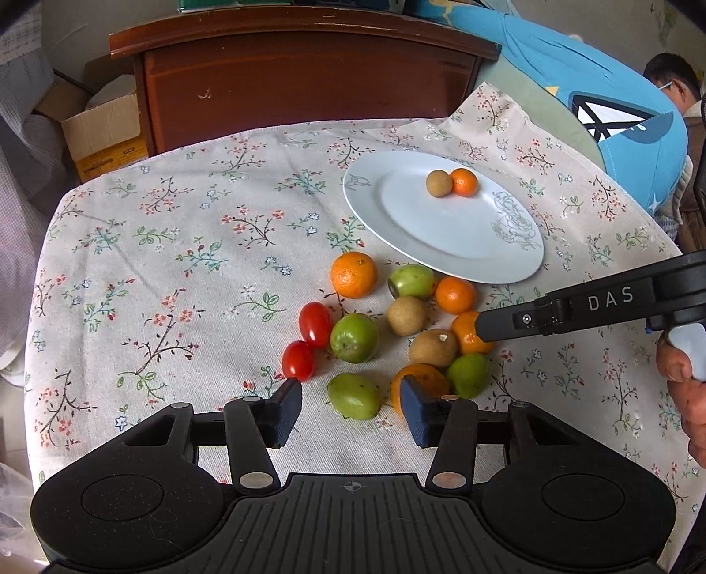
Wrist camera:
depth offset the point at (410, 130) relative to the point at (143, 455)	0.350 m
farther of the point at (532, 213) and the point at (504, 393)	the point at (532, 213)
more distant: the point at (344, 264) or the point at (385, 117)	the point at (385, 117)
viewer distance to the point at (271, 262)	0.240 m
measured distance the point at (344, 264) to the point at (385, 117)	0.300 m
